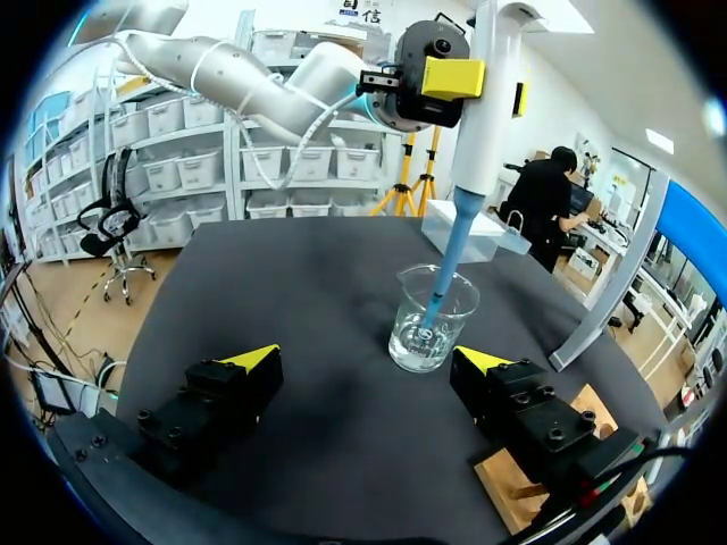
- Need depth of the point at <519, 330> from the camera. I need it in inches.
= 10.2
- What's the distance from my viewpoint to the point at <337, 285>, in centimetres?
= 29.9
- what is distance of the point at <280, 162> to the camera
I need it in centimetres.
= 139.2
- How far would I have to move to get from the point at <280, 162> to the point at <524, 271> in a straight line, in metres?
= 1.496
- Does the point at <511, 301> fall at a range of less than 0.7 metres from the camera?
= Yes
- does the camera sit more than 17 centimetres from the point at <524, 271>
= Yes
